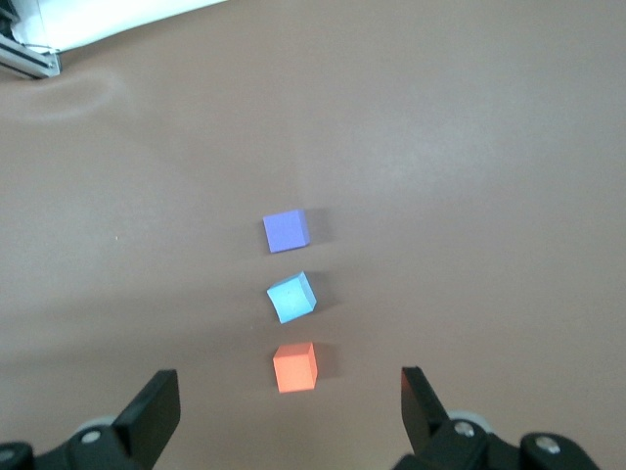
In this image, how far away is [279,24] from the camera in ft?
2.11

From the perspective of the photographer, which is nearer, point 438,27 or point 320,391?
point 438,27

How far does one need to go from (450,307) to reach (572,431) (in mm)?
301

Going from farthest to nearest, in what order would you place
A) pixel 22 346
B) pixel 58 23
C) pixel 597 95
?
pixel 22 346, pixel 58 23, pixel 597 95

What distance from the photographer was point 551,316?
636 mm

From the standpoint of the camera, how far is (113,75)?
0.69 metres

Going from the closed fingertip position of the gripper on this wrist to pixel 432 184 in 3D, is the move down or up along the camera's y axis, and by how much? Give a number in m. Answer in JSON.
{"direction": "up", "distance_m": 0.148}

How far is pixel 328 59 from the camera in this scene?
0.64 meters

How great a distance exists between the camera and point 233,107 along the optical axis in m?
0.67

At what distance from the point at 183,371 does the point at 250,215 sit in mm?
332

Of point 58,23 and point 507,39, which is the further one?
point 58,23

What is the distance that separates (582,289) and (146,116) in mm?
818

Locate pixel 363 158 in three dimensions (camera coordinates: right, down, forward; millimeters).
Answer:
(82, -134, 648)

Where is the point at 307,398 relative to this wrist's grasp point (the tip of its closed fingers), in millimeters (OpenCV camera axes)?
(-4, 241, 540)

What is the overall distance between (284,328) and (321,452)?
25.0 centimetres

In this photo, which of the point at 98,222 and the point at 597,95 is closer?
the point at 597,95

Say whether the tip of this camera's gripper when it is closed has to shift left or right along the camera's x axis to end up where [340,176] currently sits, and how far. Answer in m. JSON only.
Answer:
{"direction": "right", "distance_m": 0.055}

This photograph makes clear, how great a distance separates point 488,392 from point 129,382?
0.68 metres

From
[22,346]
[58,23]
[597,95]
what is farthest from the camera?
[22,346]

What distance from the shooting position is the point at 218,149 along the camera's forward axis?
26.66 inches

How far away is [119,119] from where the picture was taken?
2.278ft

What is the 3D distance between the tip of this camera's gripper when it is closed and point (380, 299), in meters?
0.52

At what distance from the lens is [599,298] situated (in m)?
0.62

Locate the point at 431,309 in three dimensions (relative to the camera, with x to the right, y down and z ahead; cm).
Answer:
(20.3, 12.8, 66.0)

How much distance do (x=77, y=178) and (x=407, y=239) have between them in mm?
626

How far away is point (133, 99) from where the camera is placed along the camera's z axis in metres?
0.69

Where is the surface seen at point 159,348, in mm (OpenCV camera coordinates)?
(-301, 216, 729)
